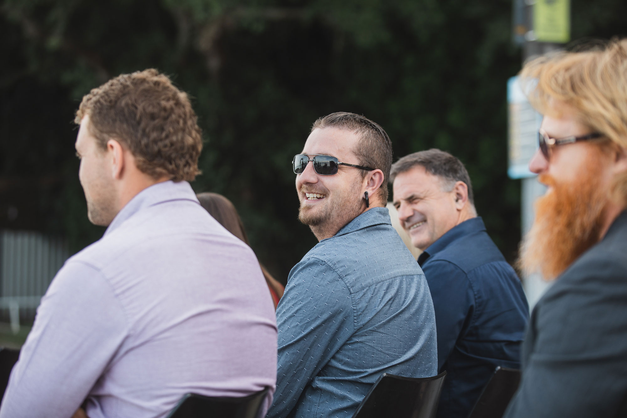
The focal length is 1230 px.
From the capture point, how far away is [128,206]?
3.66m

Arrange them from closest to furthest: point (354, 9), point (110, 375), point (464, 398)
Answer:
point (110, 375) < point (464, 398) < point (354, 9)

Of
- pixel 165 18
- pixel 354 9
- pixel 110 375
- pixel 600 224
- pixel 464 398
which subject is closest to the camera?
pixel 600 224

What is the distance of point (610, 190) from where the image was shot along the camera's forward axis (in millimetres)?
2496

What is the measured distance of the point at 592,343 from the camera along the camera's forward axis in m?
2.25

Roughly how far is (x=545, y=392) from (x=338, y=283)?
189 centimetres

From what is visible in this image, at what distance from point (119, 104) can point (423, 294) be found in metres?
1.51

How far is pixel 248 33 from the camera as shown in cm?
2630

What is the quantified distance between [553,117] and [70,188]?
27.8 meters

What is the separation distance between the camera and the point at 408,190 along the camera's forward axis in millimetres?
6898

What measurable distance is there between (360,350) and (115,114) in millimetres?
1217

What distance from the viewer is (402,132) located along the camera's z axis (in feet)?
83.9

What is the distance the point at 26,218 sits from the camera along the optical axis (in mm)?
31094

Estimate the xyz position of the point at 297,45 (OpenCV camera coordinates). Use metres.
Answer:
(-0.37, -3.80, 28.75)

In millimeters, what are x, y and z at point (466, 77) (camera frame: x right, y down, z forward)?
(3130, -2673, 25141)

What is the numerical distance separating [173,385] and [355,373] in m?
1.17

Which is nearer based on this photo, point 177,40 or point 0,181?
point 177,40

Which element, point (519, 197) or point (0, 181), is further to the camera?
point (0, 181)

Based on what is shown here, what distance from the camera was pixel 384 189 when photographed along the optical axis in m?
5.45

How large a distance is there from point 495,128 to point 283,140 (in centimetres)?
439

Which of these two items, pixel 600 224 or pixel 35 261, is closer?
pixel 600 224

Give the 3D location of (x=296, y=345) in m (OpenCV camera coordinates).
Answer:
(-0.06, 0.46, 4.16)

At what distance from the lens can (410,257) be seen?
4.81 metres
